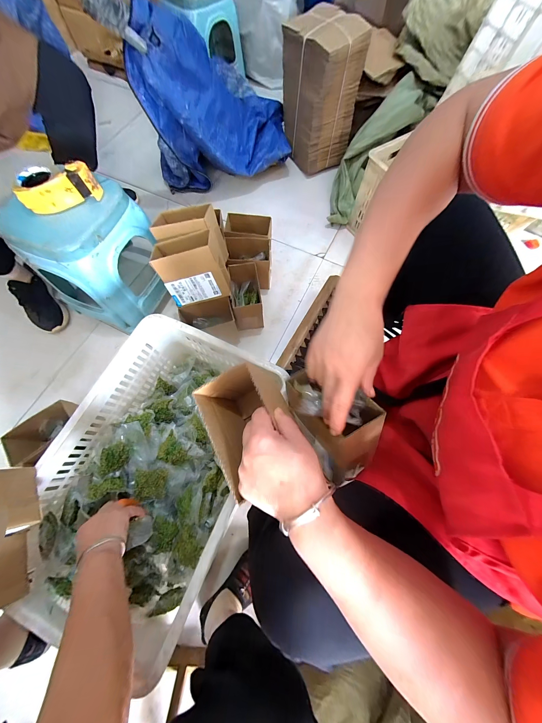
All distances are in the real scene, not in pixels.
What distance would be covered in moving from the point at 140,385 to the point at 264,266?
51.3 centimetres

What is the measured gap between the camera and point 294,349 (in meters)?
0.550

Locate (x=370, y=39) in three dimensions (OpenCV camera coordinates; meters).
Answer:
(0.330, -1.069, 0.799)

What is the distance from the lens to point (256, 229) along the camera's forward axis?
2.802 feet

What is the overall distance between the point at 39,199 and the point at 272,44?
142.7 cm

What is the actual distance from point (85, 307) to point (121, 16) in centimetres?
70.9

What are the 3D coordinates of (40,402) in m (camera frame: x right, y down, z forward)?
(-0.744, 0.133, 0.777)

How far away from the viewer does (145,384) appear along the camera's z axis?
604 millimetres

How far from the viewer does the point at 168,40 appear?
637mm

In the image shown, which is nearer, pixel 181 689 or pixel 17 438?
pixel 181 689

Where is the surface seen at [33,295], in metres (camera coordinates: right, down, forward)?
(-0.775, -0.215, 0.786)

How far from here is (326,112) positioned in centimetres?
90.9

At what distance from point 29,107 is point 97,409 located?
839 millimetres

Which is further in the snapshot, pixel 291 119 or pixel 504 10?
pixel 291 119

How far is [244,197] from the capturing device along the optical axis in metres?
1.074

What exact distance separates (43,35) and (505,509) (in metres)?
2.103

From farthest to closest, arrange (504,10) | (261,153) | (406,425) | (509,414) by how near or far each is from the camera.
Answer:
(261,153), (504,10), (406,425), (509,414)

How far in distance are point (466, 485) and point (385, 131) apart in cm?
123.3

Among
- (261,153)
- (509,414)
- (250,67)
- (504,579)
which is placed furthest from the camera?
(250,67)

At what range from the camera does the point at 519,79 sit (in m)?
0.187

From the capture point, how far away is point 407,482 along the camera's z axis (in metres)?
0.341

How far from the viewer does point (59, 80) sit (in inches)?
25.41

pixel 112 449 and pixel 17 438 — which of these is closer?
pixel 112 449
